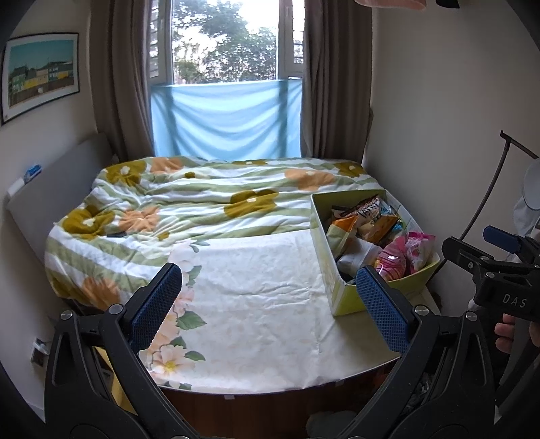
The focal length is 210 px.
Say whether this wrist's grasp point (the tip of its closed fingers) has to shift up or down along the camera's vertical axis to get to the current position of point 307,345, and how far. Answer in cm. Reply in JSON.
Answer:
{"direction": "down", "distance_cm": 25.2}

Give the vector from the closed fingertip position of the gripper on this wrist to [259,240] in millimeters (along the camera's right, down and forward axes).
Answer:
(-32, 66, 500)

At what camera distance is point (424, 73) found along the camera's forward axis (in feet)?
2.325

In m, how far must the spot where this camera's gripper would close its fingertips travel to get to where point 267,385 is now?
0.335

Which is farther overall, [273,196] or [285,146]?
[285,146]

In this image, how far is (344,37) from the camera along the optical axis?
974 millimetres

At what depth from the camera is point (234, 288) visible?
0.482 metres

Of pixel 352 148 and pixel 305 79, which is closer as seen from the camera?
pixel 305 79

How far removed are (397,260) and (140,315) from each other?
43.4cm

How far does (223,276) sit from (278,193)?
72.7 centimetres

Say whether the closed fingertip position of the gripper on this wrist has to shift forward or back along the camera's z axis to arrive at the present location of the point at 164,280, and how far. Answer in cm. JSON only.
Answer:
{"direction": "back", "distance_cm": 3.4}

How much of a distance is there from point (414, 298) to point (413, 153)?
1.007 meters

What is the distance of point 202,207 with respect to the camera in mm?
1096

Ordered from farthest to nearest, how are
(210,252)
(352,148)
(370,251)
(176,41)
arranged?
(352,148)
(176,41)
(210,252)
(370,251)

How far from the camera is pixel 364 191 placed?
601 millimetres

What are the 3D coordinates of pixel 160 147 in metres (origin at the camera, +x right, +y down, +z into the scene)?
(-0.955, -0.522, 1.585)

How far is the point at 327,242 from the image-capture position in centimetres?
43.2

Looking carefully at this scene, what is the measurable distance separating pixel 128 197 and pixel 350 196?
1.234 m

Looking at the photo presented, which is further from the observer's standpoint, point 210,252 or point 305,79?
point 305,79

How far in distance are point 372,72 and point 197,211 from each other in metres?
1.600

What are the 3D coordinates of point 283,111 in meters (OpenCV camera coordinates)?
(0.115, -0.779, 1.574)

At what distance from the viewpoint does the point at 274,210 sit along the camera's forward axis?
3.436ft

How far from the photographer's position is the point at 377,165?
1.522m

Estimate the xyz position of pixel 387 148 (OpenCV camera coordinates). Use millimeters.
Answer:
(885, -442, 1329)

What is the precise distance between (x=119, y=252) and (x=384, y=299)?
1053mm

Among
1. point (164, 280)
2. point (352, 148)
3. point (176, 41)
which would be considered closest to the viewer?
point (164, 280)

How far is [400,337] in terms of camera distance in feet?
0.208
